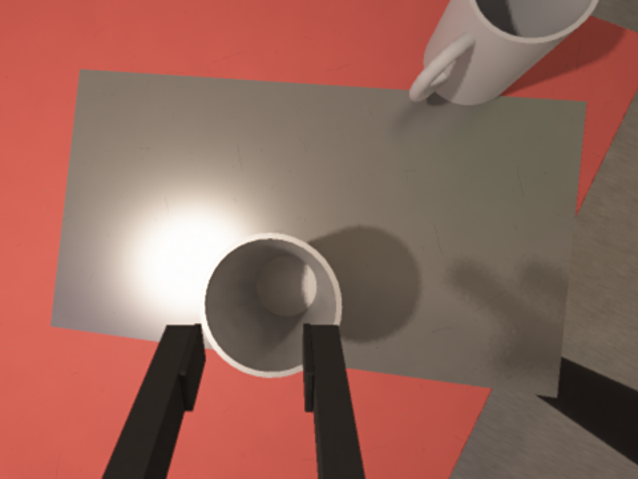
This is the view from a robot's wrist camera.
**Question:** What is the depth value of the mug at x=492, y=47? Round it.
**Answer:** 25 centimeters

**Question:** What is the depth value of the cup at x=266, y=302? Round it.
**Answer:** 33 centimeters

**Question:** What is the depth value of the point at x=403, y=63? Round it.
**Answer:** 34 centimeters

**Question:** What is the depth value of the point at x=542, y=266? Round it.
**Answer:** 33 centimeters

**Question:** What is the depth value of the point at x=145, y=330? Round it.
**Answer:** 33 centimeters

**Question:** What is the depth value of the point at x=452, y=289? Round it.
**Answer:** 33 centimeters

